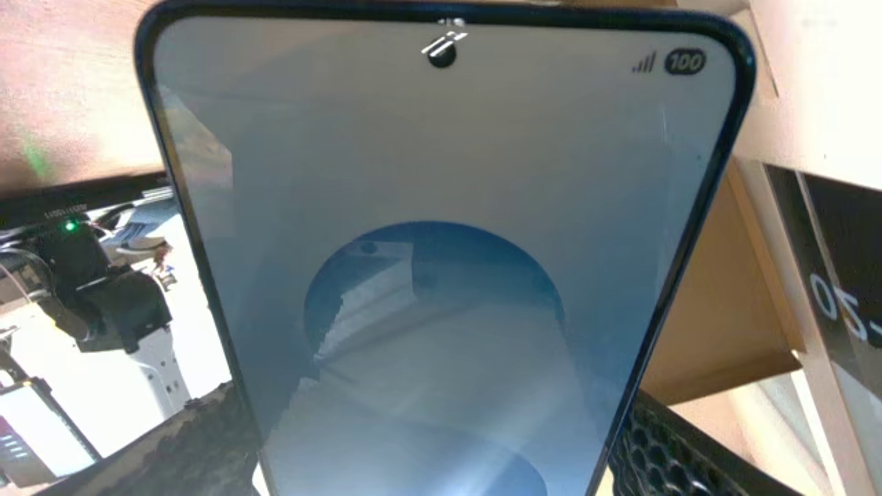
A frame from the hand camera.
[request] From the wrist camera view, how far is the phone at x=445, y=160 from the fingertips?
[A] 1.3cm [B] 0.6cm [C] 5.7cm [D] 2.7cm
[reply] C
